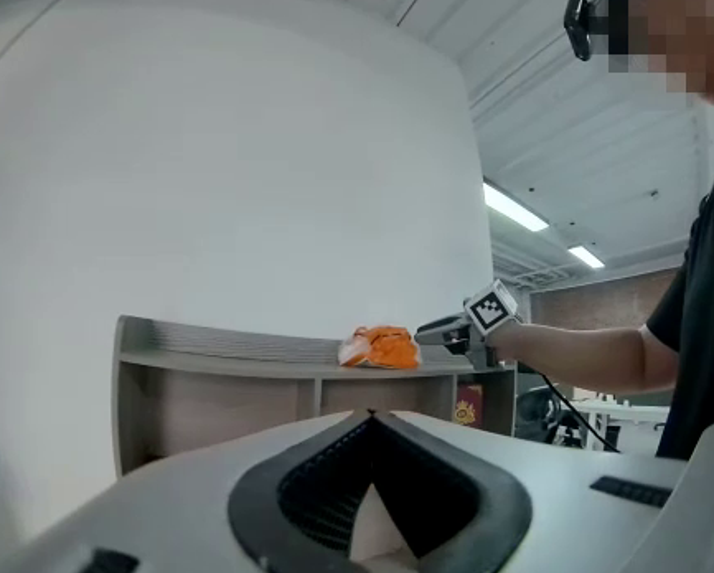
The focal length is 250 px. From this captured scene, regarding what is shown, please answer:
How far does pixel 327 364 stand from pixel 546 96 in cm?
208.4

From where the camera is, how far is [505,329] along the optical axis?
39.6cm

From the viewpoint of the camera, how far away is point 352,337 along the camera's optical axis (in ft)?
1.718

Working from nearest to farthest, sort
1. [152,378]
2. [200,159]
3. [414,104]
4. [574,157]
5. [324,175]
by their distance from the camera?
[152,378] → [200,159] → [324,175] → [414,104] → [574,157]

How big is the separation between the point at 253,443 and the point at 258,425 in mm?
464

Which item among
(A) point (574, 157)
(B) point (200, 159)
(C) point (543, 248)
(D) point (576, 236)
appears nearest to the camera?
(B) point (200, 159)

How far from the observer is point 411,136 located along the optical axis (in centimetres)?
78.4

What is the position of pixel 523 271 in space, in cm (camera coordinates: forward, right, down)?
(409.8, 309.5, -28.3)

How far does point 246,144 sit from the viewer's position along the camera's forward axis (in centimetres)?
53.6

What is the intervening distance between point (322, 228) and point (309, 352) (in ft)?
0.942

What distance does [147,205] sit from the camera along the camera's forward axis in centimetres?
42.4

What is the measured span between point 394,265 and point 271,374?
0.421m

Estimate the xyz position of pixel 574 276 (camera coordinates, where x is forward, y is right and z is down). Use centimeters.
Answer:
(388.4, 421.5, -20.1)

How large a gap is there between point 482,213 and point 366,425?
978 mm

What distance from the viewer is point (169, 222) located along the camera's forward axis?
44.1cm

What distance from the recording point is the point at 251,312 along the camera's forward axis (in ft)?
1.600

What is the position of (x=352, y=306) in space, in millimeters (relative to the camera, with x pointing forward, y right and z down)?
(584, -12, 47)

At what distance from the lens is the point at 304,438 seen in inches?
3.30

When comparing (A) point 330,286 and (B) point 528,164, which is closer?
(A) point 330,286

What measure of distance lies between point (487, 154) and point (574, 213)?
5.486 ft

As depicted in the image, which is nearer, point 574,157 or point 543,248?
point 574,157

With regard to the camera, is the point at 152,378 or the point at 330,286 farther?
the point at 330,286

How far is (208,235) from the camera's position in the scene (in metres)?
0.474
